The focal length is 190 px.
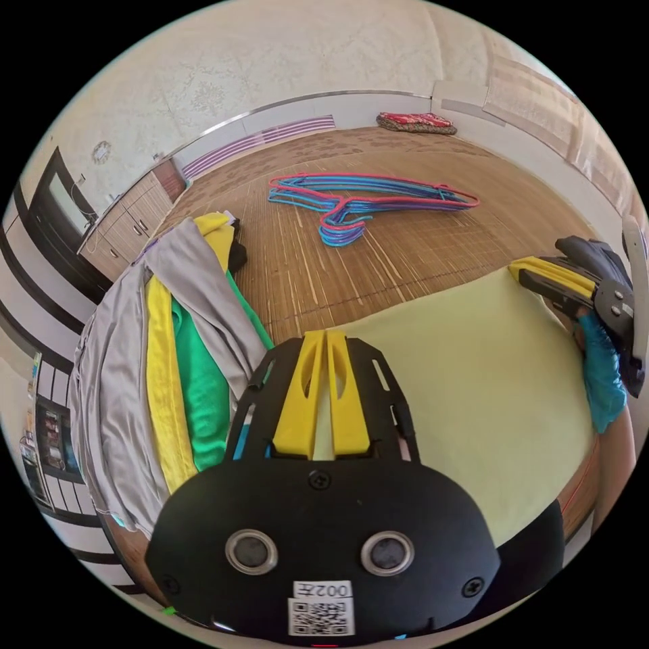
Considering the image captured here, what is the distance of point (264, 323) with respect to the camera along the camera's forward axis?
244 millimetres

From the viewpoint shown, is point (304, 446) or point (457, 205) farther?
point (457, 205)

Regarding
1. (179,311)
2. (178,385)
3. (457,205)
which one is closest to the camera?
(178,385)

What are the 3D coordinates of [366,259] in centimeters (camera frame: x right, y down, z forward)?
(5.6, -10.5, 27.0)

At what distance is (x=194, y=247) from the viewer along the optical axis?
218 mm

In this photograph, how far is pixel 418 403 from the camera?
170 mm

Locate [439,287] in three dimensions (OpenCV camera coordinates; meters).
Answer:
(0.150, -0.057, 0.228)

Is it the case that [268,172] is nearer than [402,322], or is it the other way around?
[402,322]

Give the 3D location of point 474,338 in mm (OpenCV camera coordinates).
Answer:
(174, 9, 188)

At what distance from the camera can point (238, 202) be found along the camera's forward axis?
1.612ft

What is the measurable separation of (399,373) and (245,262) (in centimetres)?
29.7

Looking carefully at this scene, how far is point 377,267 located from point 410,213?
0.588ft

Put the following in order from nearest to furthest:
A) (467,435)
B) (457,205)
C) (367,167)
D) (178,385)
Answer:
1. (467,435)
2. (178,385)
3. (457,205)
4. (367,167)

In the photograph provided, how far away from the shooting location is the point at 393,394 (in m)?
0.078

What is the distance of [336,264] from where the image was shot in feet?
0.897

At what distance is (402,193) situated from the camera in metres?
0.341

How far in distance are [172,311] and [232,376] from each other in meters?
0.126

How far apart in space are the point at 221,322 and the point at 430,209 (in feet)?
1.364

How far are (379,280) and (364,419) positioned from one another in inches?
8.39

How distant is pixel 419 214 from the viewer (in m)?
0.313

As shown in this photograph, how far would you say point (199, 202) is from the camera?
0.650 m

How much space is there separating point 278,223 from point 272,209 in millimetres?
86

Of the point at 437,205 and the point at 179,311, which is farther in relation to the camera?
the point at 437,205
